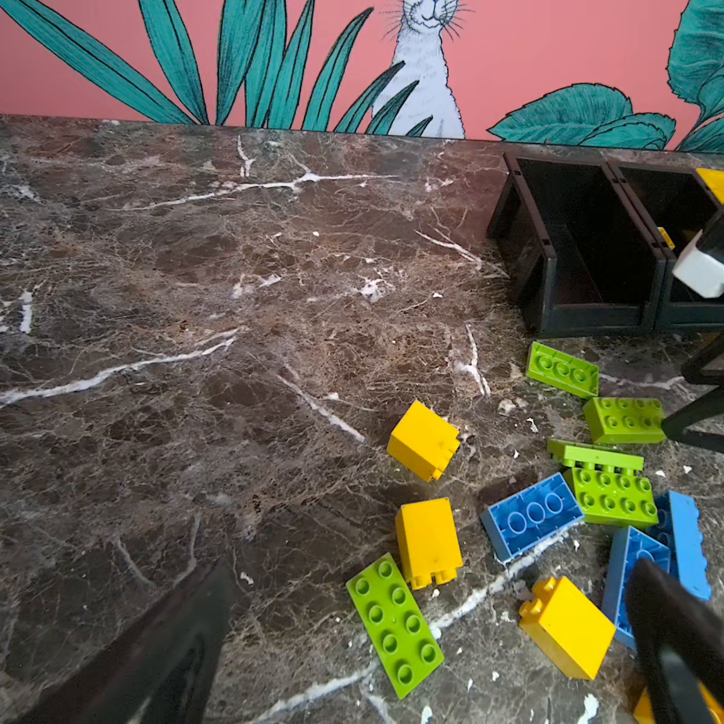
1. If the photo were rotated 180 degrees, would the green lego at (408, 650) be to the left or right of the yellow studded plastic brick at (565, 624)?
Right.
2. Is the x-value of the green lego at (408, 650) larger than that of the yellow studded plastic brick at (565, 624) in the image?
No.
